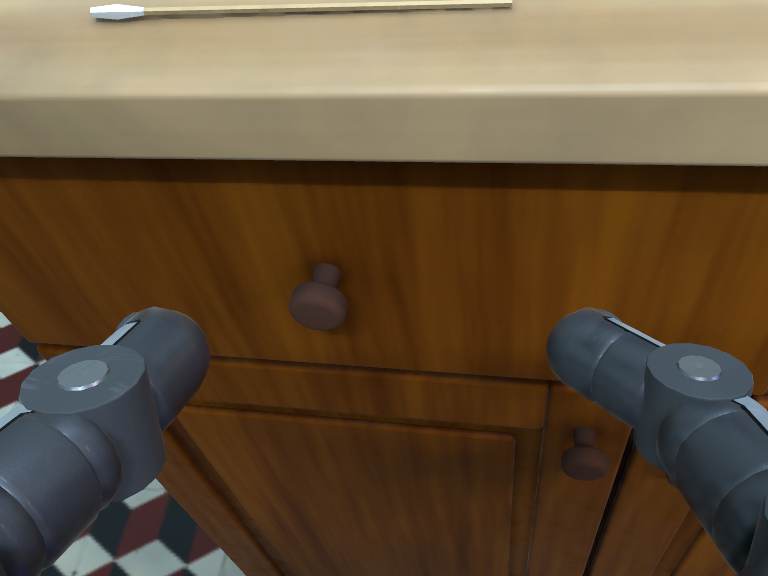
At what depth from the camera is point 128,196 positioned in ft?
0.908

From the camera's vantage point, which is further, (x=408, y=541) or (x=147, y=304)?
(x=408, y=541)

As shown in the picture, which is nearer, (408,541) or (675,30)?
(675,30)

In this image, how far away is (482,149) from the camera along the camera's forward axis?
0.206 meters

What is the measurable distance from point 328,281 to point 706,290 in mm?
150

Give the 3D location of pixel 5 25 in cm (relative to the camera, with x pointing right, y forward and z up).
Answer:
(-13.7, 24.9, 9.5)

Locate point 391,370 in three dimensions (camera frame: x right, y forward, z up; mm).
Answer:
(4, 358, -43)

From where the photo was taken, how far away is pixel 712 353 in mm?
115

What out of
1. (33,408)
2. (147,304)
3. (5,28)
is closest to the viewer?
(33,408)

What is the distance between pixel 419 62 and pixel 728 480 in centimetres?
14.8

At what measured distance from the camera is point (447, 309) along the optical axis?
0.302m

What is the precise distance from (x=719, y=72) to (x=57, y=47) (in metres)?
0.209

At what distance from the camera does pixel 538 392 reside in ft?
1.131

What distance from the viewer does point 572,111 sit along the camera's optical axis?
19.1cm

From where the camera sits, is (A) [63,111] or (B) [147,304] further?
(B) [147,304]

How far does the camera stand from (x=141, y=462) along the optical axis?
0.114 meters

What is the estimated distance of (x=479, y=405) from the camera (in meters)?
0.365

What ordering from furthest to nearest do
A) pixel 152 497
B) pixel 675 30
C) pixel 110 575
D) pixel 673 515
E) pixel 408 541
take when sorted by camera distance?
pixel 152 497 > pixel 110 575 > pixel 408 541 > pixel 673 515 > pixel 675 30

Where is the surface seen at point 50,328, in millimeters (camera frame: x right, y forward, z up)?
(-182, 374, -22)

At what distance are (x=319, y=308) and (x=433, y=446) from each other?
0.174 m

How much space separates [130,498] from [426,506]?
0.614 m

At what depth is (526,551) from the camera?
0.549 metres

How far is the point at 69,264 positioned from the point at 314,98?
0.181 meters
